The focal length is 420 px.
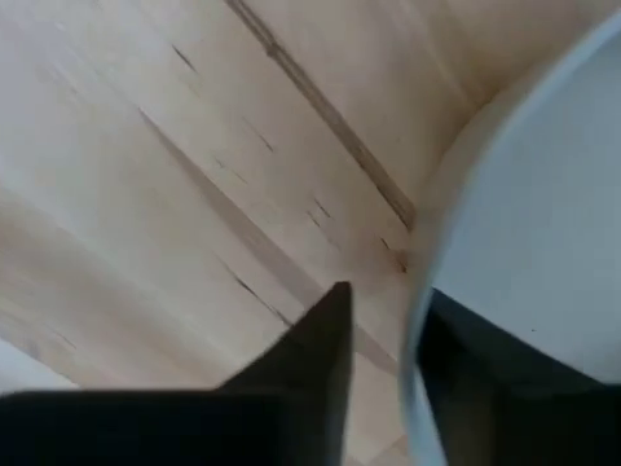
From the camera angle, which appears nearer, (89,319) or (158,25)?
(158,25)

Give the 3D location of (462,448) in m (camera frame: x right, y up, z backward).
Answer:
(0.027, -0.038, -0.072)

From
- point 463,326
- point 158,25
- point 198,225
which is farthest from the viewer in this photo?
point 198,225

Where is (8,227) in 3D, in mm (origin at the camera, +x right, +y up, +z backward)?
(-93, 2, -136)

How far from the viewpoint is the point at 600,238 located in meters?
0.15

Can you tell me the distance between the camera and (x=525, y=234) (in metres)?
0.14

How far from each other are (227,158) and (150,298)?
0.06m

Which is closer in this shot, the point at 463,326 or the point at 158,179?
the point at 463,326

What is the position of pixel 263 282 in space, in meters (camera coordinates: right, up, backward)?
(-0.016, -0.018, -0.150)

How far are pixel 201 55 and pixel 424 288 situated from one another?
0.297 feet

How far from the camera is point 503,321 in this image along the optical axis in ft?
0.51

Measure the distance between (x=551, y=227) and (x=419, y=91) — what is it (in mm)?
69

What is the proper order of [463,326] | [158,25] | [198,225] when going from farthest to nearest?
[198,225] → [158,25] → [463,326]

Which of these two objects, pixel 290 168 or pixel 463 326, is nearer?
pixel 463 326

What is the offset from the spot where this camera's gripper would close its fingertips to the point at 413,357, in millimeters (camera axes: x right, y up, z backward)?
(5, -11, 11)

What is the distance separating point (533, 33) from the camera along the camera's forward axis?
12.7 cm

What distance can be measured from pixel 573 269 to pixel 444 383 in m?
0.10

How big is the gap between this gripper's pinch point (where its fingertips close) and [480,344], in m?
0.04

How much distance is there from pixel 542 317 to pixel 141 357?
0.500 feet

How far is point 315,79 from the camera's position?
0.13 m

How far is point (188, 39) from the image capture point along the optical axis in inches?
4.78

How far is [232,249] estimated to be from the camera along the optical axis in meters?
0.14

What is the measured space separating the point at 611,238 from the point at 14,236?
0.21 m

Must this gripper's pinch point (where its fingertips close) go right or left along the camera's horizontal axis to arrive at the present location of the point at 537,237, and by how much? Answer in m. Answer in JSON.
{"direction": "right", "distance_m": 0.063}

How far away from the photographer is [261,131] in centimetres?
13.2

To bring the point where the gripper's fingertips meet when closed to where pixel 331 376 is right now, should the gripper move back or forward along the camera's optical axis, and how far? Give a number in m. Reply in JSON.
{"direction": "back", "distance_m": 0.045}

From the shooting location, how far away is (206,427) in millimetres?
34
